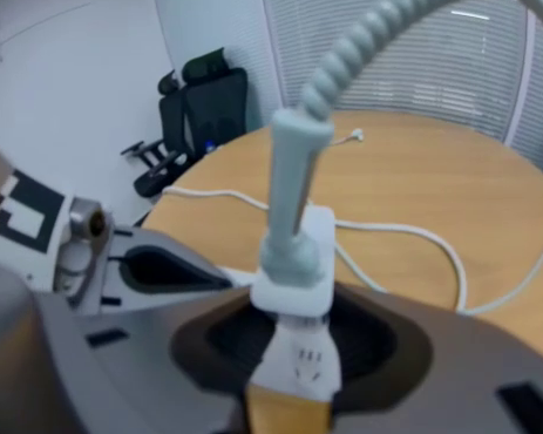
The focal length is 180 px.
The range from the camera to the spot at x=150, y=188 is 50.2 inches.
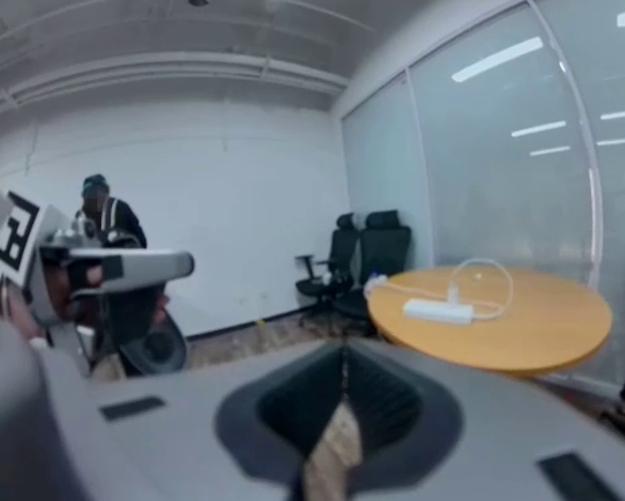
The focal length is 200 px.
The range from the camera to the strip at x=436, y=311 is 21.8 inches.
